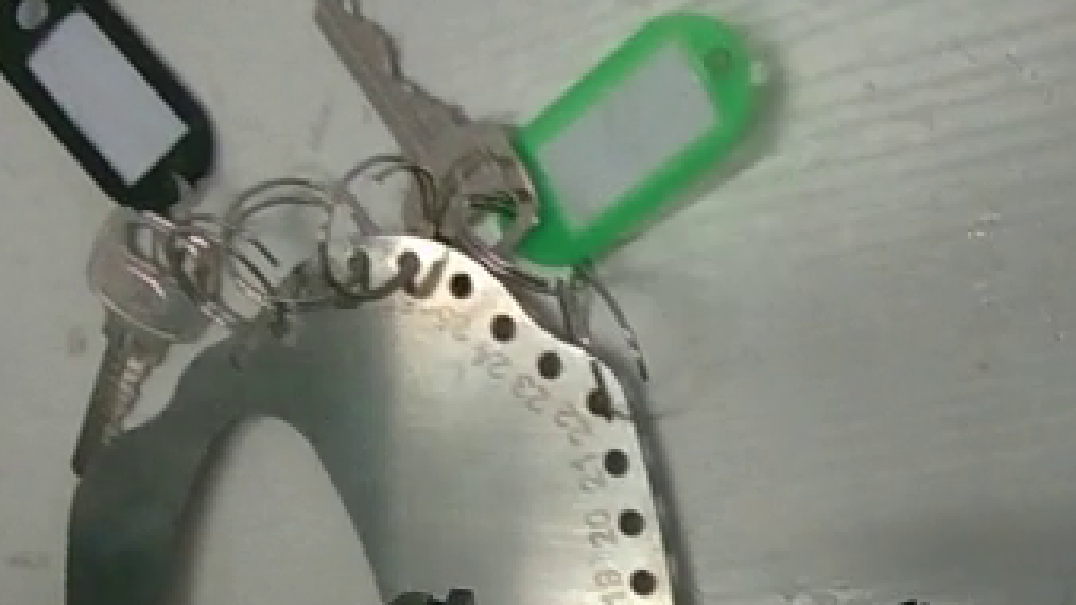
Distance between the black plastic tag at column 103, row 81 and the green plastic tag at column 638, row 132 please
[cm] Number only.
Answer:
9.9
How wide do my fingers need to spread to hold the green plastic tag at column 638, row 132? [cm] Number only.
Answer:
2.3
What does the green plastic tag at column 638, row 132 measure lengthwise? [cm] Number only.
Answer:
4.5
